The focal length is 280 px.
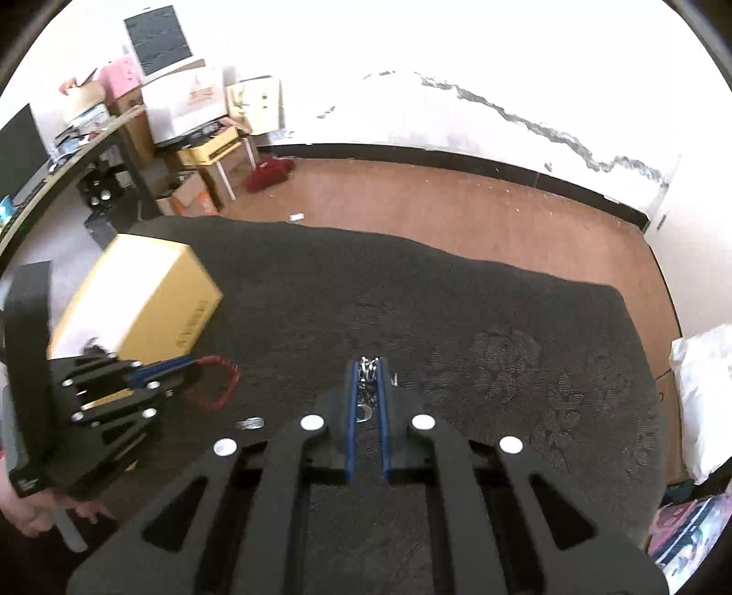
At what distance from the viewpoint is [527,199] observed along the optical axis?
46.61 inches

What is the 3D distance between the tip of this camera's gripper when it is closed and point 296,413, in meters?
0.185

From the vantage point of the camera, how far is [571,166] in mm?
1044

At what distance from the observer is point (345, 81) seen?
42.97 inches

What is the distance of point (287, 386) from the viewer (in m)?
0.293

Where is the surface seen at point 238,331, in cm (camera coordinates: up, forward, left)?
(-4.0, 34.0, 17.0)

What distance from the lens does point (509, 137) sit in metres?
1.081

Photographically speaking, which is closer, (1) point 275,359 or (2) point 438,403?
(2) point 438,403

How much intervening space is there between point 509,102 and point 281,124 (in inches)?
49.53

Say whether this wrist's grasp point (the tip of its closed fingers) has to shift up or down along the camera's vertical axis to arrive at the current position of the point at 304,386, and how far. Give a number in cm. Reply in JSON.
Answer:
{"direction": "down", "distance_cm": 5.7}

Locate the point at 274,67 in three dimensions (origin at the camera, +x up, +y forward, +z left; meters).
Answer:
(1.262, 1.071, 0.513)

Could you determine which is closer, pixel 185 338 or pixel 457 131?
pixel 185 338

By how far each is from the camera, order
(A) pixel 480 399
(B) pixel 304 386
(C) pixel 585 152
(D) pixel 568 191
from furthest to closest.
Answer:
(D) pixel 568 191
(C) pixel 585 152
(B) pixel 304 386
(A) pixel 480 399

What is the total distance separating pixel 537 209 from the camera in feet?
3.724

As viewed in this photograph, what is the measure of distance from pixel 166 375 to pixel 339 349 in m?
0.194

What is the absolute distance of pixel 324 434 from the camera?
7.7 centimetres

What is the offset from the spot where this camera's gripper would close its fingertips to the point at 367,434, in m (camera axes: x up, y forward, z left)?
(-0.097, 0.130, 0.002)

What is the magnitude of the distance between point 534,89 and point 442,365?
134.1 centimetres

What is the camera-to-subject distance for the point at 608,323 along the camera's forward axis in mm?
301

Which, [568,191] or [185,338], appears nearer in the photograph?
[185,338]

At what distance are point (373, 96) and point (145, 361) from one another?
143.1 centimetres

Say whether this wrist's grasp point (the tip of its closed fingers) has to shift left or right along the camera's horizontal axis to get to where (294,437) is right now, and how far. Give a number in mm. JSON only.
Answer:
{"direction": "left", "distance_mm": 22}

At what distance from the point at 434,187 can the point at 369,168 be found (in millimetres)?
384

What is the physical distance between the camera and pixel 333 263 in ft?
1.302

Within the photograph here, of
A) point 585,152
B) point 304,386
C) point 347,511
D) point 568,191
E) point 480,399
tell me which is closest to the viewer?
point 347,511

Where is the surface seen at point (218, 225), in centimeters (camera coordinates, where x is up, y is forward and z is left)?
(14.8, 48.7, 29.6)

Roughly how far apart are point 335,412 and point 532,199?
1.485m
